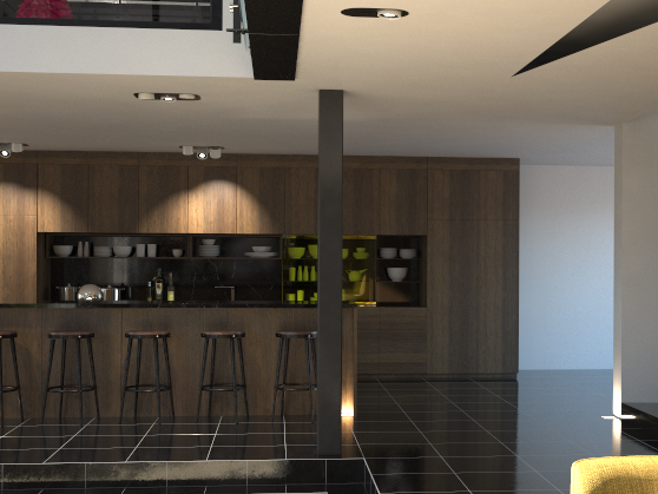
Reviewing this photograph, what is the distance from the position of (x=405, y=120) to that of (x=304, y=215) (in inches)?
134

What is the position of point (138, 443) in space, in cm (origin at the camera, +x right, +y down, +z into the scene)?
(-147, 153, 821)

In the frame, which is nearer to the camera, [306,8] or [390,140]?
[306,8]

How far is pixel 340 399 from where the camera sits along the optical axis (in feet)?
25.3

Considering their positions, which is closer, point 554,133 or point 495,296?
point 554,133

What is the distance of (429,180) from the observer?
1267 centimetres

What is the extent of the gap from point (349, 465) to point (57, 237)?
689 cm

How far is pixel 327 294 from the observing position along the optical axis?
771 cm

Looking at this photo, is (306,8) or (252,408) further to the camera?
(252,408)

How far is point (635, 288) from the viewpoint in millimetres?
9354

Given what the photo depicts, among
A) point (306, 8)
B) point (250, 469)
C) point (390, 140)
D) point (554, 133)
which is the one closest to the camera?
point (306, 8)

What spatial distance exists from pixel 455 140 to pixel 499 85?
352 cm

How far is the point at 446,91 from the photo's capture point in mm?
7729

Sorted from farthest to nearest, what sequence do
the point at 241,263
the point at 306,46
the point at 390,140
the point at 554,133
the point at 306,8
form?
1. the point at 241,263
2. the point at 390,140
3. the point at 554,133
4. the point at 306,46
5. the point at 306,8

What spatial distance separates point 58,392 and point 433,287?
16.7 ft

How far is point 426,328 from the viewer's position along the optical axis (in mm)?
12656

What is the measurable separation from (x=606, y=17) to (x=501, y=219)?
6.19 meters

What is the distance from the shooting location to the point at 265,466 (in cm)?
753

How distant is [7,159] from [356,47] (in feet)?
24.2

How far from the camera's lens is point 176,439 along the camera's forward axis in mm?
8417

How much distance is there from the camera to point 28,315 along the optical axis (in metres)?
9.58

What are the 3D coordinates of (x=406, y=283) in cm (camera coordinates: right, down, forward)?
(100, 47, 1345)

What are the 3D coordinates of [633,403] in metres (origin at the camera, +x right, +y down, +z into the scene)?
(2.74, 1.41, 9.26)
